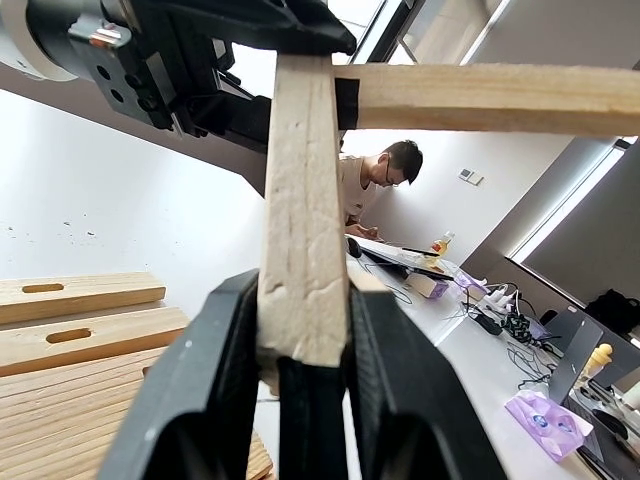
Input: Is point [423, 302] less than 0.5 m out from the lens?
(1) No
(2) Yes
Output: (1) No
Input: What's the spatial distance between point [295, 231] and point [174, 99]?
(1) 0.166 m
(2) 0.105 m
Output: (2) 0.105 m
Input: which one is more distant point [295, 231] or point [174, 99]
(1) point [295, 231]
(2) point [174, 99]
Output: (2) point [174, 99]
